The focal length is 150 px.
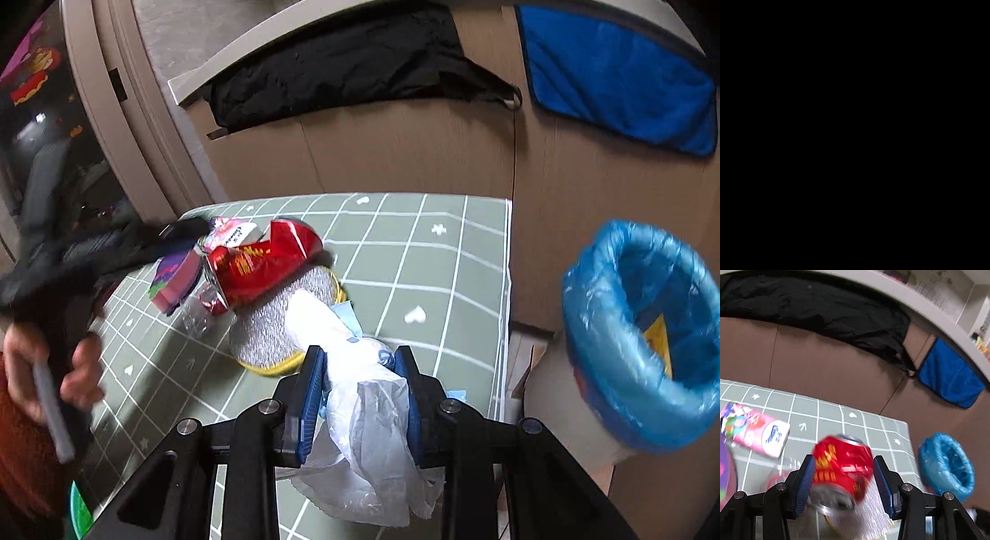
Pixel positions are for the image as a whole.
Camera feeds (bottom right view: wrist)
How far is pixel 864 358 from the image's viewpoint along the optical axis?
43.9 centimetres

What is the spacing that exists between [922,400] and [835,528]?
51.1cm

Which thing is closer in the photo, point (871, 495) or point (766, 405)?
point (871, 495)

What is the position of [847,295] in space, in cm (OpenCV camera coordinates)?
(-1.3, -30.0, 32.2)

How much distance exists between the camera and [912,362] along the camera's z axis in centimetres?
41.3

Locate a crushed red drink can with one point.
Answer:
(843,469)

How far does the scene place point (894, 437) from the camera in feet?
0.999

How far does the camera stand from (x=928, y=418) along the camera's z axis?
22.58 inches

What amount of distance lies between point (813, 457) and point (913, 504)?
0.266ft

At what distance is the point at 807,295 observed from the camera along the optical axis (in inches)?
12.13

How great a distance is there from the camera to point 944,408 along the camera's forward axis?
1.782 ft

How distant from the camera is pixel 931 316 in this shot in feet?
1.082

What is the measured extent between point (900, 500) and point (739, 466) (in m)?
0.189

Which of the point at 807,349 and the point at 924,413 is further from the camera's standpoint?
the point at 924,413

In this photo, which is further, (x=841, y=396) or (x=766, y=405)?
(x=841, y=396)

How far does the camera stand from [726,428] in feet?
0.453

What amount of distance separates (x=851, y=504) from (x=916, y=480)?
0.183 meters

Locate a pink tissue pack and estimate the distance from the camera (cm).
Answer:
(754, 429), 15.9 cm

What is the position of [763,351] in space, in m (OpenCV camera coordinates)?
(-0.303, -0.190, 0.407)
